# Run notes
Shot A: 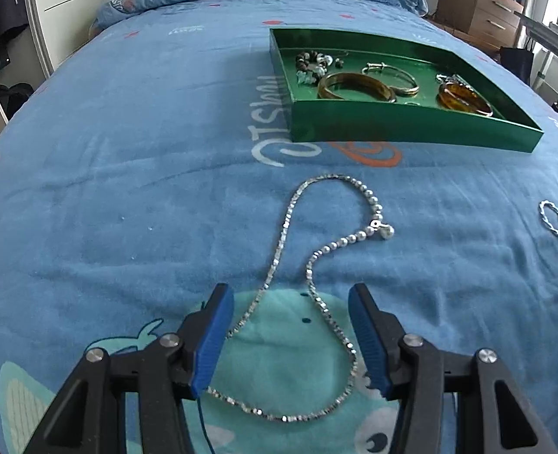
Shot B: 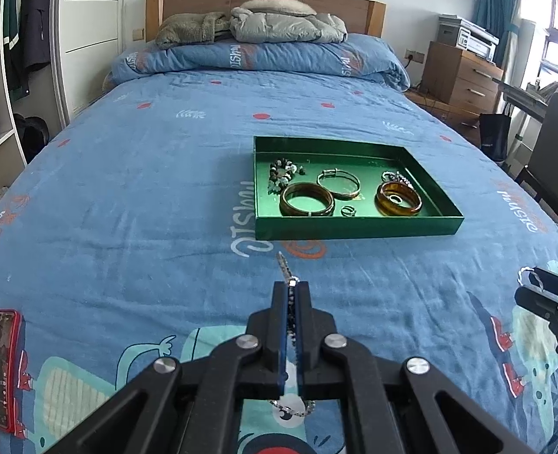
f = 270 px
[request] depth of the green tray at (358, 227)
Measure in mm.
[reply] 310
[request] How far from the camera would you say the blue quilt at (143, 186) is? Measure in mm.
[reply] 376
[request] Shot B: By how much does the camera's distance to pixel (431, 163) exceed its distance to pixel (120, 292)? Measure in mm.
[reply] 279
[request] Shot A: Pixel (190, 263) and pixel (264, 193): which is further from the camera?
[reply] pixel (264, 193)
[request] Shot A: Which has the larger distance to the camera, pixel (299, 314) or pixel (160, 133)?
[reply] pixel (160, 133)
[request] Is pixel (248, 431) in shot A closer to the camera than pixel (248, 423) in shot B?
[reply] yes
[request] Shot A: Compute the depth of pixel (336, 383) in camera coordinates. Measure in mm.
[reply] 105
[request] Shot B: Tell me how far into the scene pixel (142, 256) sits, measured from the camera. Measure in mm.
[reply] 279
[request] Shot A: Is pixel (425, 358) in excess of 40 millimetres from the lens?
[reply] yes
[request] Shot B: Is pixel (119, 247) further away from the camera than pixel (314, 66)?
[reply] no
